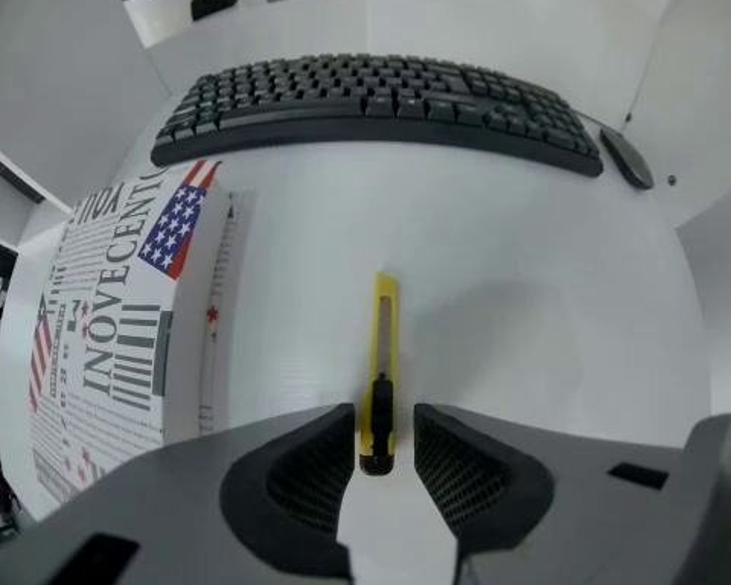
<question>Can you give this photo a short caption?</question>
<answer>Gripper over a cutter on a desk</answer>
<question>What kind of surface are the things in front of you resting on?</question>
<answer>A smooth white tabletop</answer>
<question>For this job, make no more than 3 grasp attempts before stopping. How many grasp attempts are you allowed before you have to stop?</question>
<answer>I am allowed at most 3 grasp attempts.</answer>
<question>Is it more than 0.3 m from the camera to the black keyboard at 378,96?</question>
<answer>No.</answer>
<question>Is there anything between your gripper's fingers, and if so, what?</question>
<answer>Yes, the handle end of a yellow and black utility knife is between my fingers.</answer>
